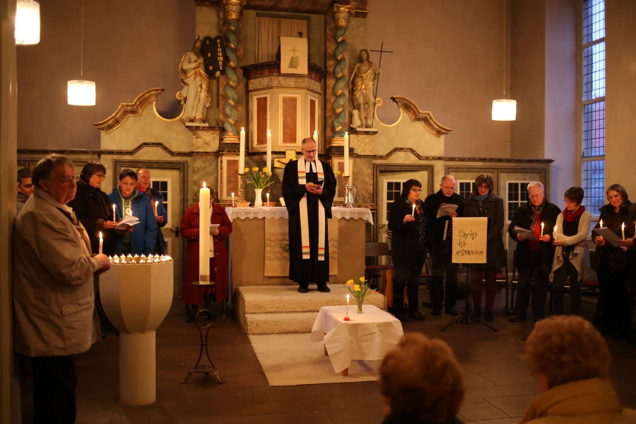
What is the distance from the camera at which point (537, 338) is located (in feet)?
5.48

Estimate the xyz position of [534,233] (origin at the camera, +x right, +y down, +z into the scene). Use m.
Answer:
(2.50, 0.25, 6.64)

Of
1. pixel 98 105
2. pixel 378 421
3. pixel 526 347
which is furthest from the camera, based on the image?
pixel 98 105

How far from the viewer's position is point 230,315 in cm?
709

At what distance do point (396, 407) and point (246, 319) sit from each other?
15.2ft

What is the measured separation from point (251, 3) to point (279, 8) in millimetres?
495

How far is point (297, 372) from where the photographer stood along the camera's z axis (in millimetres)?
4668

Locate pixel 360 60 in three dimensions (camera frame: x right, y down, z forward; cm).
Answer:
(71, -254, 963)

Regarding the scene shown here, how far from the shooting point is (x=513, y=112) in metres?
10.0

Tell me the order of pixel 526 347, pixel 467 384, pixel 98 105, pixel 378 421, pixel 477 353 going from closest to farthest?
pixel 526 347 → pixel 378 421 → pixel 467 384 → pixel 477 353 → pixel 98 105

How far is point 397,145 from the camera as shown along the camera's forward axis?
9812mm

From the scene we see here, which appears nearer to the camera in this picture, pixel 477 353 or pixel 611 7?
pixel 477 353

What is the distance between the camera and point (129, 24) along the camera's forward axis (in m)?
10.6

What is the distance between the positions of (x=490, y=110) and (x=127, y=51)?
23.9ft

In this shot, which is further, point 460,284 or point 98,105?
point 98,105

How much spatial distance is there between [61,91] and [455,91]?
7.61m

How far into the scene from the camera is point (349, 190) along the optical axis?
25.2 ft

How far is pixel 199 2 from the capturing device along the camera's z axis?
363 inches

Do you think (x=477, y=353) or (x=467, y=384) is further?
(x=477, y=353)

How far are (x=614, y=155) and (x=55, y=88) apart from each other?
9317 millimetres

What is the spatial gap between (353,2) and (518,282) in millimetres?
5557

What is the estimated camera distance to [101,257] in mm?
3131

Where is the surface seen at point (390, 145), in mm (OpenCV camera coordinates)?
(1239, -1125, 9797)
